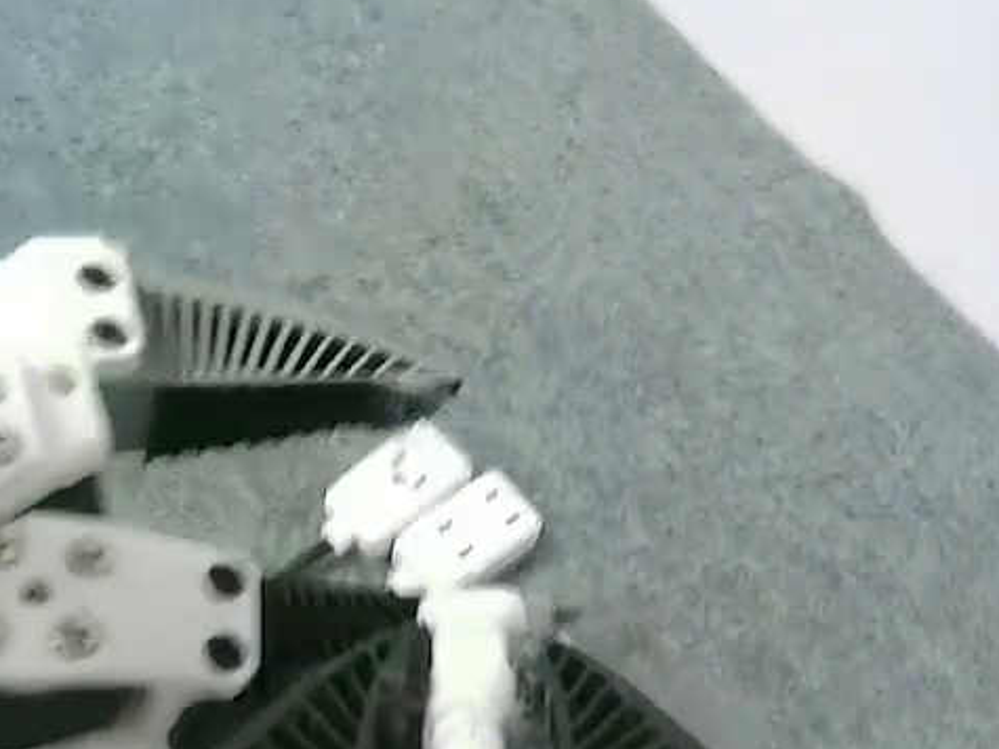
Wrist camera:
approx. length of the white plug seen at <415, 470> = 0.06 m
